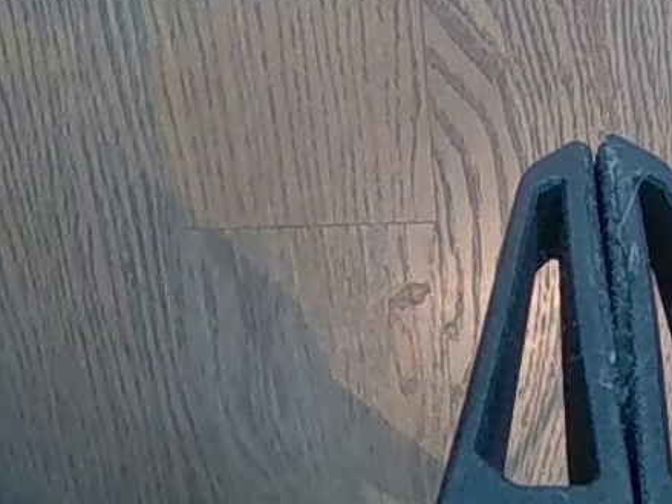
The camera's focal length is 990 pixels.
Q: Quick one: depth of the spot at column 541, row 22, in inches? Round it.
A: Around 17in.
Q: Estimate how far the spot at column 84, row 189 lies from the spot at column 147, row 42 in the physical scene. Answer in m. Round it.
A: I'd say 0.08m.
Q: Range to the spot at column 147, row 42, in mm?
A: About 460mm from the camera.
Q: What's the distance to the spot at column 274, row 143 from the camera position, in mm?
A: 470mm or so.
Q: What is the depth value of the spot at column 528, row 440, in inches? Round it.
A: Estimated at 21in.
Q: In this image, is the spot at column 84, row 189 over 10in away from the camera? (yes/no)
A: yes
